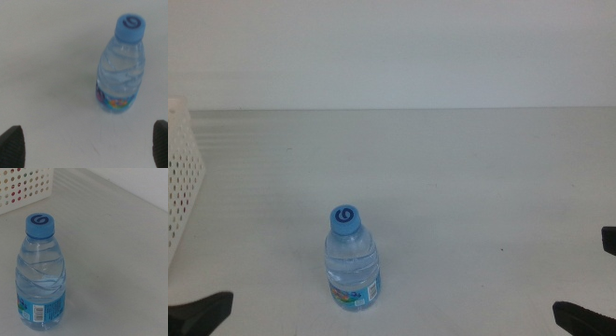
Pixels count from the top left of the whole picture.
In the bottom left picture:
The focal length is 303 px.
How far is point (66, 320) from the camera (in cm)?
43.7
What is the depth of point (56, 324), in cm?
43.0
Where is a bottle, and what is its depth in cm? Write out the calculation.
Location: (42, 274)
Edge pixels: (15, 270), (65, 270)
Span in the image = 65 - 15 = 50 px
True span ≈ 5.9 cm
Distance = focal length * true span / span in the image = 303 * 5.9 / 50 = 35.8 cm
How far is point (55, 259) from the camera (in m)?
0.349
